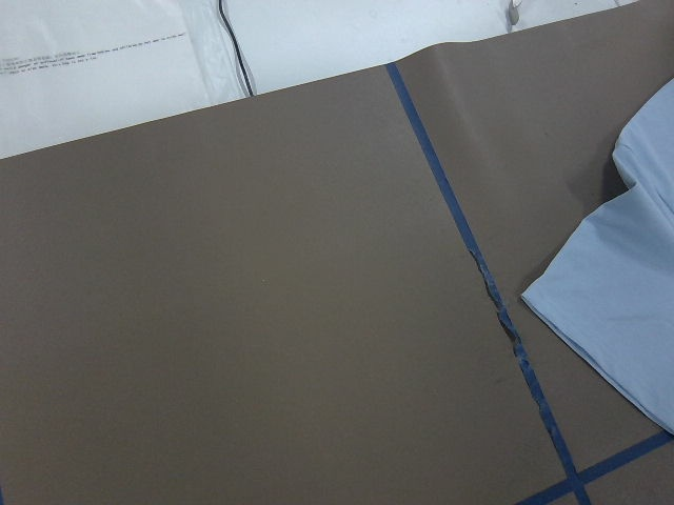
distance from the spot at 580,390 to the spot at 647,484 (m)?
0.088 m
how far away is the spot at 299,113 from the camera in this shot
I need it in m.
0.446 m
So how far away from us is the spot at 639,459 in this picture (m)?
0.398 m
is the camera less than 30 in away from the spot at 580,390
yes
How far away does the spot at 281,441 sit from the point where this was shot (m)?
0.369 m
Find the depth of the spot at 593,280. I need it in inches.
17.2 in
